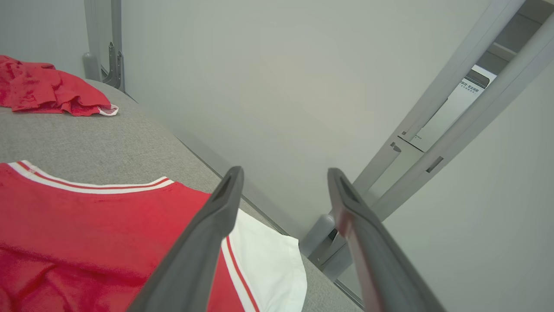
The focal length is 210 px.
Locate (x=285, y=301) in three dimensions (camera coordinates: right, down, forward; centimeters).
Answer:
(1.0, 15.7, 22.6)

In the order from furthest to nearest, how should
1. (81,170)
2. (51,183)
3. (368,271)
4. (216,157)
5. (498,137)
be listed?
(216,157)
(498,137)
(81,170)
(51,183)
(368,271)

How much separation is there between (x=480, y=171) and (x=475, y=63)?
6.92 inches

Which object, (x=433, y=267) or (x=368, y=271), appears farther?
(x=433, y=267)

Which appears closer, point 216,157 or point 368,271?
point 368,271

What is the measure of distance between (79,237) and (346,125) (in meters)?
0.44

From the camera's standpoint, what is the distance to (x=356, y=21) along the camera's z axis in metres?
0.38

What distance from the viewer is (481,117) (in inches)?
12.74

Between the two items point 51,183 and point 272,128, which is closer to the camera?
point 51,183

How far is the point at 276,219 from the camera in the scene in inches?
25.66

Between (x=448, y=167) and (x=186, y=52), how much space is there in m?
0.71

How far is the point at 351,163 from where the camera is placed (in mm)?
469

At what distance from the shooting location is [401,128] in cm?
39.7

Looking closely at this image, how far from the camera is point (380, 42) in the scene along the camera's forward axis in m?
0.37

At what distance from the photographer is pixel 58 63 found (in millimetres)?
661

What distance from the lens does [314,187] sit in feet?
1.77

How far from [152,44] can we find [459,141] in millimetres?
878

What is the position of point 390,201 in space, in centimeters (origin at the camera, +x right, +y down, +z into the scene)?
(23.8, 9.8, 44.4)

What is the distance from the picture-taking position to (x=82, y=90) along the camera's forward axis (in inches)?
13.66

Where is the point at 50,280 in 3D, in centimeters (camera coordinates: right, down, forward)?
(-17.7, 9.8, 15.4)

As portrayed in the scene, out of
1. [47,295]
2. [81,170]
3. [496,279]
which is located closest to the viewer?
[47,295]

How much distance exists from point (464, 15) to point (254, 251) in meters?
0.45

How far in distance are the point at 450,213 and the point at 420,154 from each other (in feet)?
0.41
